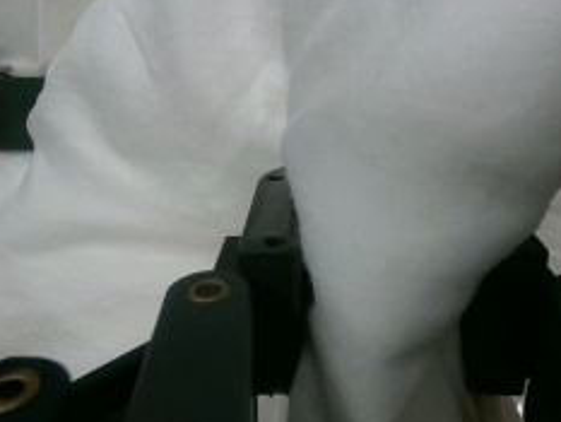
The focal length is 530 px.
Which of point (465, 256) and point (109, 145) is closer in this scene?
point (465, 256)

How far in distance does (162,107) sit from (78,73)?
0.038 meters

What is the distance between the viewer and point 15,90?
16.0cm

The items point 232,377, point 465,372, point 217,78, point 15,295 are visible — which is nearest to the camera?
point 232,377

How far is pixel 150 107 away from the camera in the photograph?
0.113m

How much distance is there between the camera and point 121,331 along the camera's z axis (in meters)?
0.104

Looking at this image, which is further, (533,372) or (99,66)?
(99,66)

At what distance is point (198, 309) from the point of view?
0.066 meters

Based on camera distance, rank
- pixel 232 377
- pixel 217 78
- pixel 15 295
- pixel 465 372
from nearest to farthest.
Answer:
pixel 232 377, pixel 465 372, pixel 217 78, pixel 15 295

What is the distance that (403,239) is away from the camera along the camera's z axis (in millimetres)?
58

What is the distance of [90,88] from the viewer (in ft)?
0.429

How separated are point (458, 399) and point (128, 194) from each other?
7.8 centimetres

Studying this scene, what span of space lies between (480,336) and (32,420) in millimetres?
59

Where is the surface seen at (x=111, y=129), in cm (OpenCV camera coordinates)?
(-3.9, -1.9, 12.4)

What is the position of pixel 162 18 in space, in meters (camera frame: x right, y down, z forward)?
(-0.025, -0.042, 0.113)

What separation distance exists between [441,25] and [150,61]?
78mm

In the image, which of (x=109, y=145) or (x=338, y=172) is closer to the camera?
(x=338, y=172)

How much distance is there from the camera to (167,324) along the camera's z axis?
0.207 ft

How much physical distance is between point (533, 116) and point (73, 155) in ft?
0.378

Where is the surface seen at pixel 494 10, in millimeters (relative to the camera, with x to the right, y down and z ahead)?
(20, -19, 47)

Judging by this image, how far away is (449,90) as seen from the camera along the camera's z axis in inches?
1.97

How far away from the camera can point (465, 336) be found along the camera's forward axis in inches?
3.07

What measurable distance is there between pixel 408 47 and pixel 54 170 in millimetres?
111
